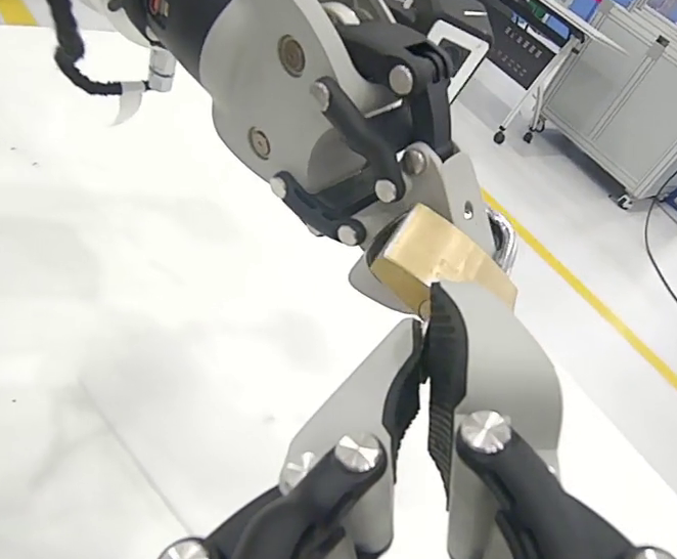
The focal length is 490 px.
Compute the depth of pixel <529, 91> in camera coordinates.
That's 279.6 centimeters.
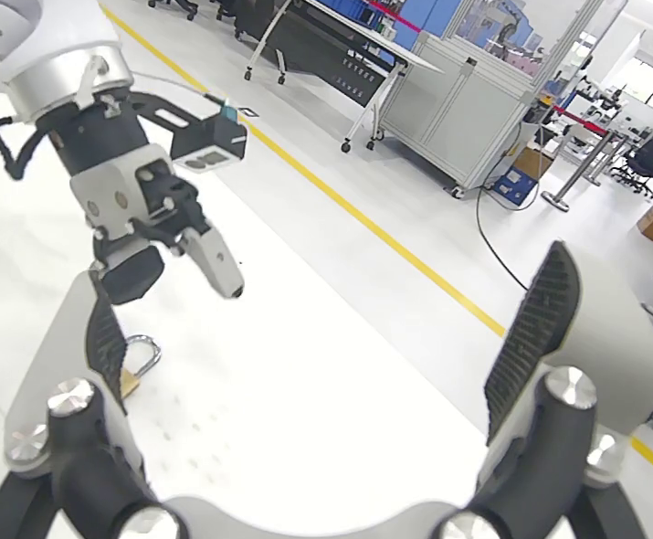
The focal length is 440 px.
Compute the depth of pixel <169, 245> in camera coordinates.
That's 29.0 centimeters.
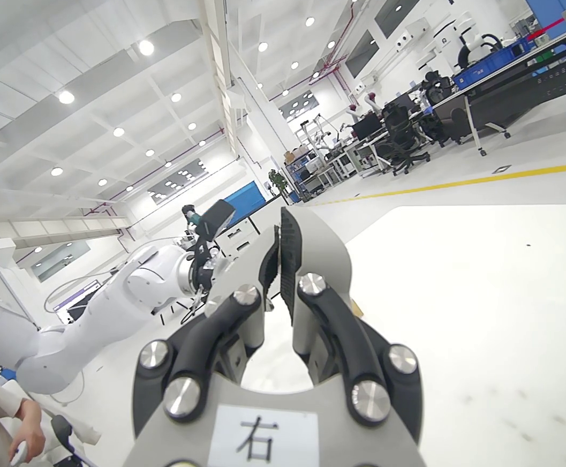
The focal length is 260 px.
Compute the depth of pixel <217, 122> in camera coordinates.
That's 659.2 centimeters.
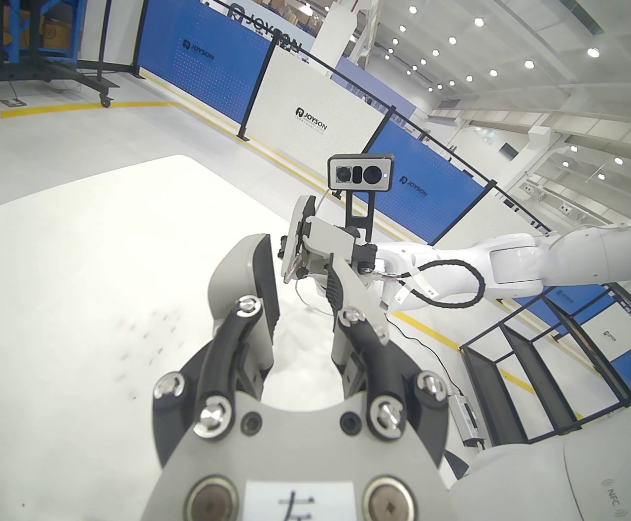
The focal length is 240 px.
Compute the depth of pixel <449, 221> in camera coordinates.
That's 313.3 centimeters.
